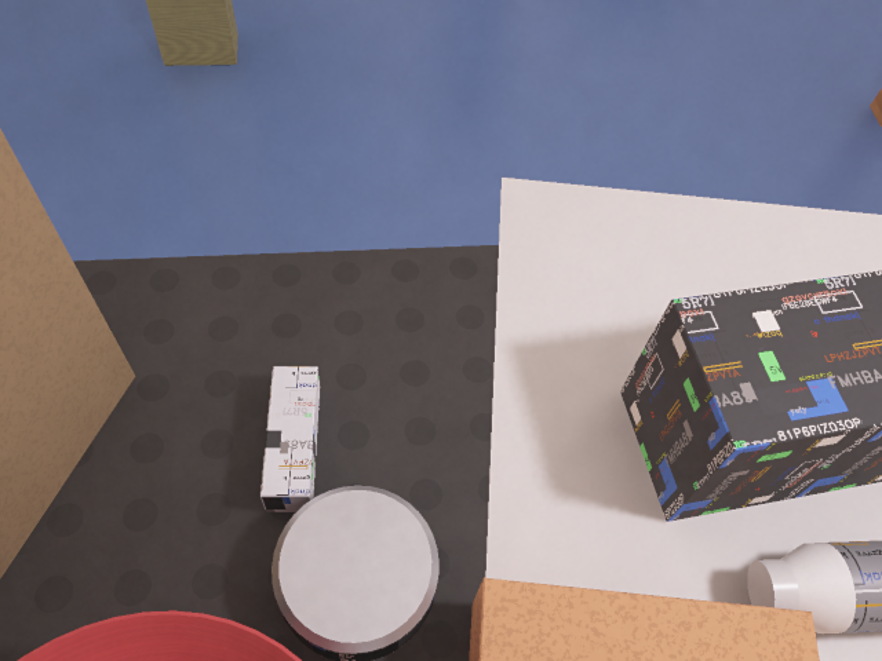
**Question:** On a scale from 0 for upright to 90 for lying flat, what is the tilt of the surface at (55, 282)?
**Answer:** 0°.

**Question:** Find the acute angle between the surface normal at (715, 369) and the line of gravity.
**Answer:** 0°.

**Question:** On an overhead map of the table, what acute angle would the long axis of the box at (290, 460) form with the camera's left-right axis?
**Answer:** 88°.

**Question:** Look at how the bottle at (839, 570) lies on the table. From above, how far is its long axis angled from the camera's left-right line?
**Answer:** 3°.

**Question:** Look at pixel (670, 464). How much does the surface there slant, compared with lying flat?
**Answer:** 90°.

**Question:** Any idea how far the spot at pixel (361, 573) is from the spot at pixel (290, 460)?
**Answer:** 8 centimetres.

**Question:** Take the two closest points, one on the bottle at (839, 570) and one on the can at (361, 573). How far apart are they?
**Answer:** 17 centimetres.

